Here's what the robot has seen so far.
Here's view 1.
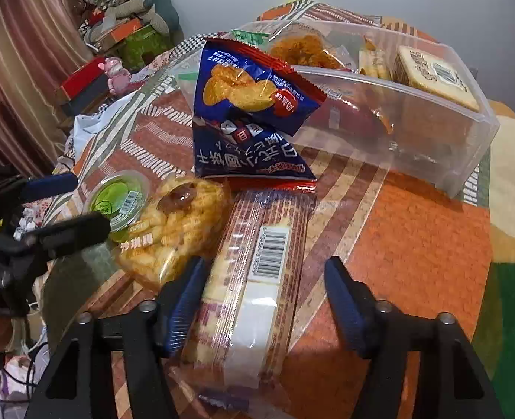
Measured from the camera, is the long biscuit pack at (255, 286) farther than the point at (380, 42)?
No
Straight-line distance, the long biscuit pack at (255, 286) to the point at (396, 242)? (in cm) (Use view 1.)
Approx. 8.9 centimetres
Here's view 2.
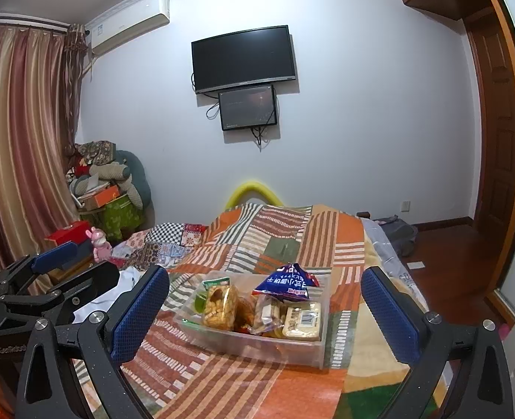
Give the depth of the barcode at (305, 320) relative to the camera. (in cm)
Approx. 31.1 centimetres
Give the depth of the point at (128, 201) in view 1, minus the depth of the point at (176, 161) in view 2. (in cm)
-159.7 centimetres
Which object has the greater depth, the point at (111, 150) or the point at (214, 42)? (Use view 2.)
The point at (111, 150)
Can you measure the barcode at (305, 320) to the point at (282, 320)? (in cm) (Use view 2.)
Approx. 4.0 centimetres
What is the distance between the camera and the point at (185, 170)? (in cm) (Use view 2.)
Approx. 175.5 centimetres
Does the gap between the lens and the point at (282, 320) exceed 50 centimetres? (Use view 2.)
No
